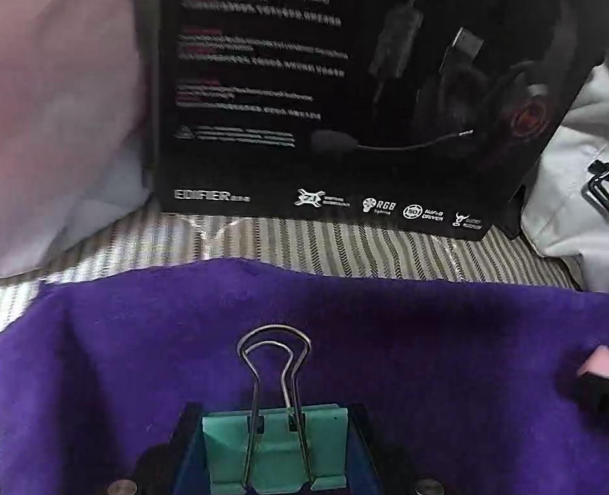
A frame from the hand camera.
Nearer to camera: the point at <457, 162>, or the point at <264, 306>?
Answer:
The point at <264, 306>.
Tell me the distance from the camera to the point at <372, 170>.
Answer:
20.6 cm.
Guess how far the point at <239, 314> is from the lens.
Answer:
14.9 cm.
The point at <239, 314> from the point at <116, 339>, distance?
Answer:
4.8 cm.
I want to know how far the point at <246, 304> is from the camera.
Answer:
14.9 cm.
